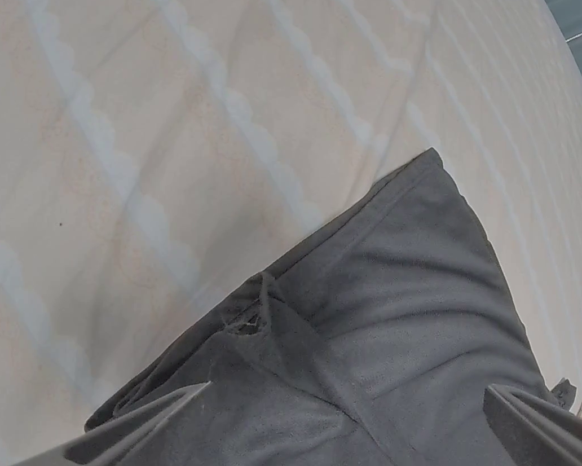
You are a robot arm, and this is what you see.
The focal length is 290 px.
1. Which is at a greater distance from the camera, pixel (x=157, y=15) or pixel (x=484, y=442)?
For pixel (x=157, y=15) versus pixel (x=484, y=442), the deeper object is pixel (x=484, y=442).
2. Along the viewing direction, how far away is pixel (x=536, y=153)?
The estimated depth of pixel (x=536, y=153) from the camera is 33.1 centimetres.
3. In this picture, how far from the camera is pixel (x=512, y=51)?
The camera sees pixel (x=512, y=51) at a depth of 35.6 centimetres.
